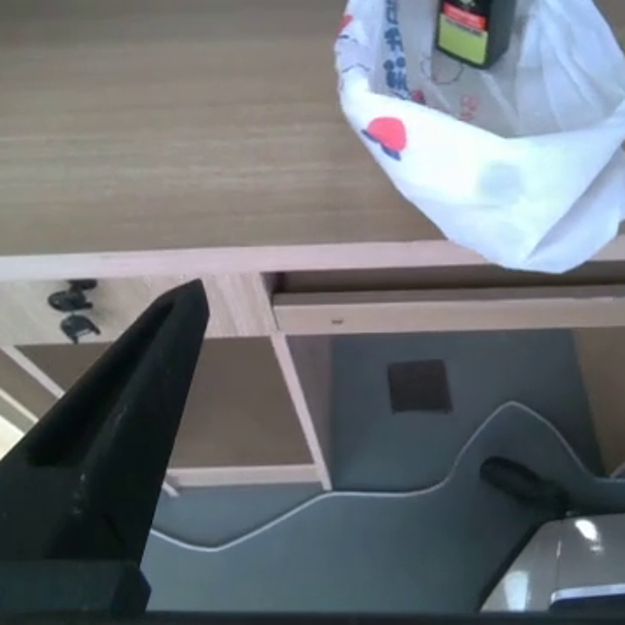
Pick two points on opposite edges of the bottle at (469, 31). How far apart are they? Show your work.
True size ~ 6.6 cm
Opposite edges: (436, 31), (512, 31)
Size in pixels = 512 - 436 = 76 px
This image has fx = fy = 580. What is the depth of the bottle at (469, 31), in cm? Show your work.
Depth = focal length * true size / size in pixels = 580 * 6.6 / 76 = 50.4 cm
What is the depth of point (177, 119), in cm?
49.2
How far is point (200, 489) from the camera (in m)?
1.040
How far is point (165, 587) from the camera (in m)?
0.962
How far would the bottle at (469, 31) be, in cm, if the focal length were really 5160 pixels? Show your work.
Depth = focal length * true size / size in pixels = 5160 * 6.6 / 76 = 448.1 cm
